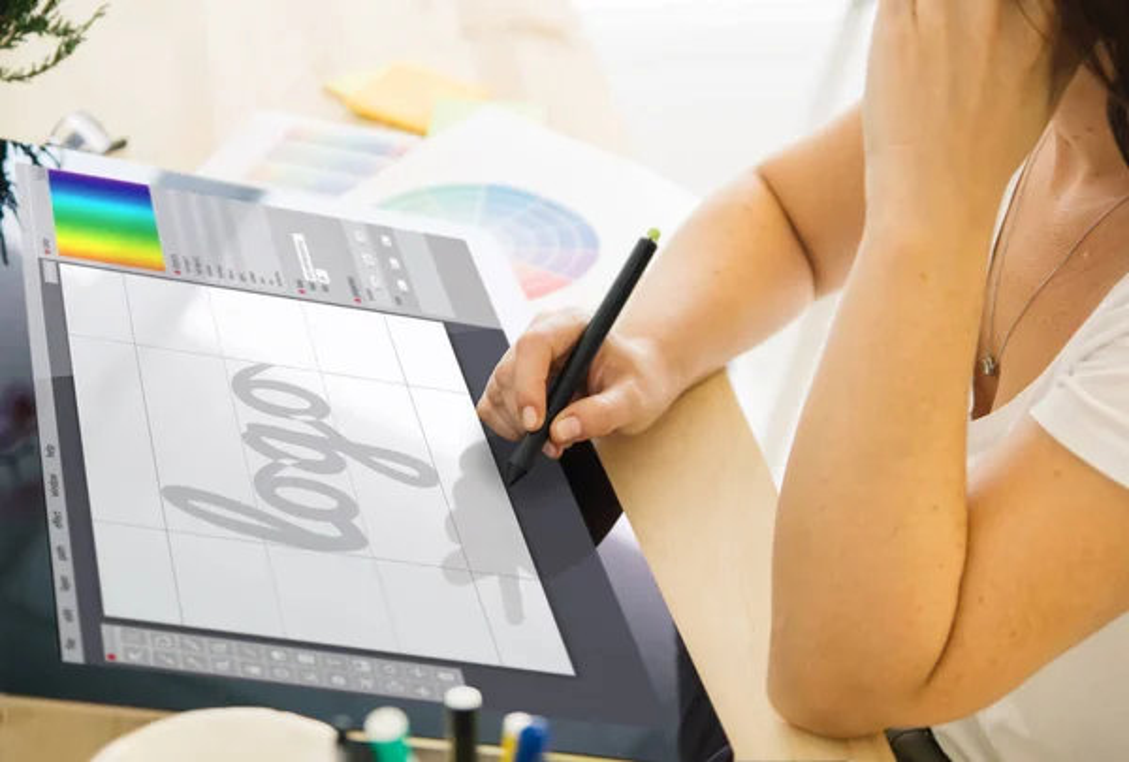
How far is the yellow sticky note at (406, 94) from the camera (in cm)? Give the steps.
Edges: (324, 87), (488, 99)
Physical span ≈ 10.4 cm
Apparent span = √((488 - 324)² + (99 - 87)²) = 164 px
Focal length ≈ 2820 px
Depth = focal length · physical span / apparent span = 2820 · 10.4 / 164 = 178.8 cm
